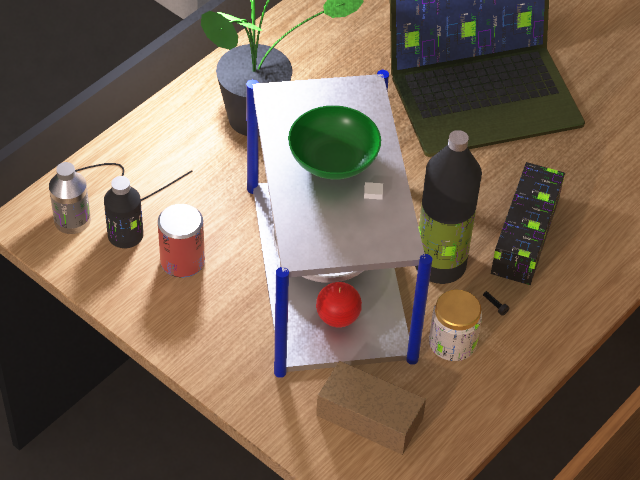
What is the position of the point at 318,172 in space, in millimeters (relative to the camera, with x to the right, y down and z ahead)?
(-2, -102, 2406)

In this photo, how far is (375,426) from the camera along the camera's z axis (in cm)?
242.8

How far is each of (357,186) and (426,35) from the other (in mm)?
573

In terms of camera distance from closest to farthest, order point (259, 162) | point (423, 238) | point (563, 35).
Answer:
point (423, 238) < point (259, 162) < point (563, 35)

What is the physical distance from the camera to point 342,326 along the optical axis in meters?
2.556

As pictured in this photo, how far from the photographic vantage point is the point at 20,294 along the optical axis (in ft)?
9.627

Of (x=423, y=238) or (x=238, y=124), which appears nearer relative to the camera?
(x=423, y=238)

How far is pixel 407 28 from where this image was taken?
2.900 m

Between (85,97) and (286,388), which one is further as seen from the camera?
(85,97)

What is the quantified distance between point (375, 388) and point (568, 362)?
0.335m

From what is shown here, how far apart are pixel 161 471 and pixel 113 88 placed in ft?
2.798

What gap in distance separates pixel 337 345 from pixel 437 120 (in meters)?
0.534

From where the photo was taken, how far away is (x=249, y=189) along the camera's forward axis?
9.073 feet

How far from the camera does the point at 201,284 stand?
2.644 m

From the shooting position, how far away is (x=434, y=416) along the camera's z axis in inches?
98.25

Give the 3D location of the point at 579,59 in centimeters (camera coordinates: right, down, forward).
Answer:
(48.8, -33.9, 300.7)

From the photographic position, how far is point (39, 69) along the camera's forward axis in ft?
12.927
